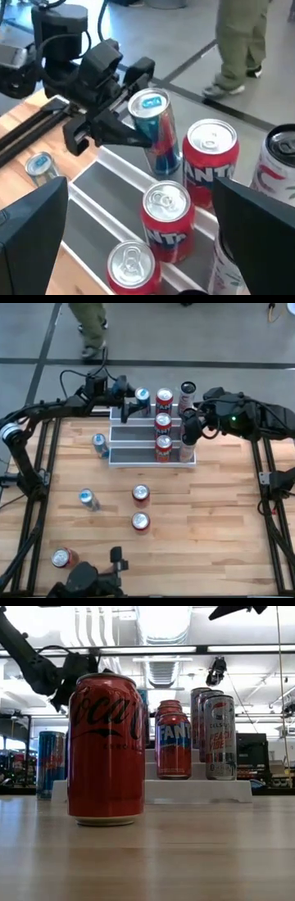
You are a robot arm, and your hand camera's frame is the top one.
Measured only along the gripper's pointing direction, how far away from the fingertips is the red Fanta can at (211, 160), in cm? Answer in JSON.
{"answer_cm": 17.7}
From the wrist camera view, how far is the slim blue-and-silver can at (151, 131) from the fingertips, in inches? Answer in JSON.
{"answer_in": 8.9}
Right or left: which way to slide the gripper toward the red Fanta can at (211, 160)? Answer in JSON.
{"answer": "right"}
